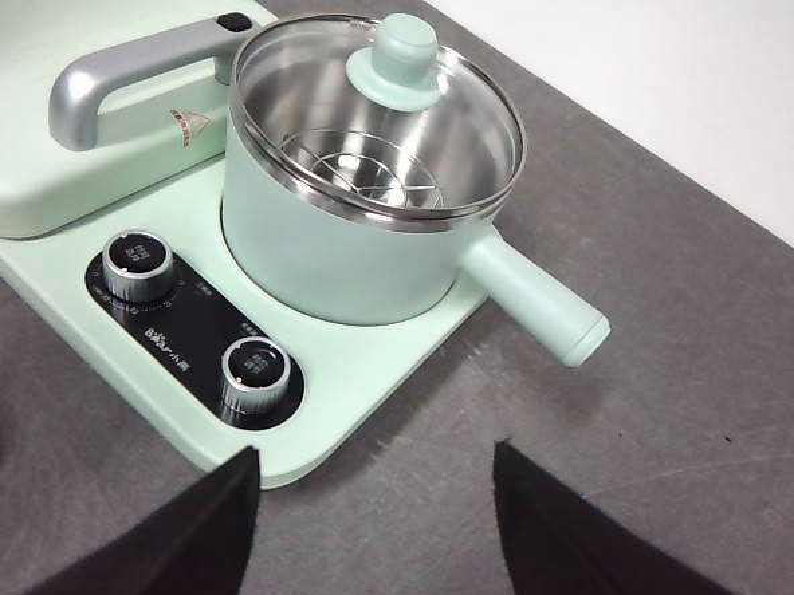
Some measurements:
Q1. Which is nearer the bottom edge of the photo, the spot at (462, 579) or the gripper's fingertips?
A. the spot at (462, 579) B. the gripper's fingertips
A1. A. the spot at (462, 579)

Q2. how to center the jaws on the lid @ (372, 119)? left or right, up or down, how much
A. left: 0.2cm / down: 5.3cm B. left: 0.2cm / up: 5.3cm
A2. B. left: 0.2cm / up: 5.3cm

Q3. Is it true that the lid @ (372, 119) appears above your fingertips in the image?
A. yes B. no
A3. A. yes

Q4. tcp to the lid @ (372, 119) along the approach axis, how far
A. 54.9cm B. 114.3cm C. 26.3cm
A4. C. 26.3cm

